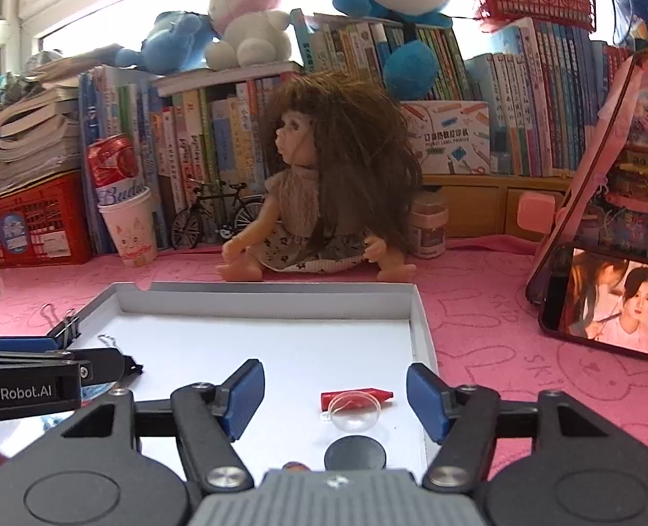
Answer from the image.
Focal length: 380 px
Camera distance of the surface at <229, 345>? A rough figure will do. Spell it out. thirty centimetres
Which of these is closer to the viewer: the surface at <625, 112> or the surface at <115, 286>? the surface at <625, 112>
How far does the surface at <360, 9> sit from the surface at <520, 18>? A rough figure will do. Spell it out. twenty-three centimetres
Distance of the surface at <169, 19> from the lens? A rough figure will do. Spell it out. fifty-one centimetres
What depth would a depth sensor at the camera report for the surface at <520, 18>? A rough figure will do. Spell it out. forty-one centimetres
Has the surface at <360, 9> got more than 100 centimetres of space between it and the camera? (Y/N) N
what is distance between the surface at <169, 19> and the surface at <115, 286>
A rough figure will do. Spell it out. forty-seven centimetres
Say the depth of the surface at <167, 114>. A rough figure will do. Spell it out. fifty centimetres
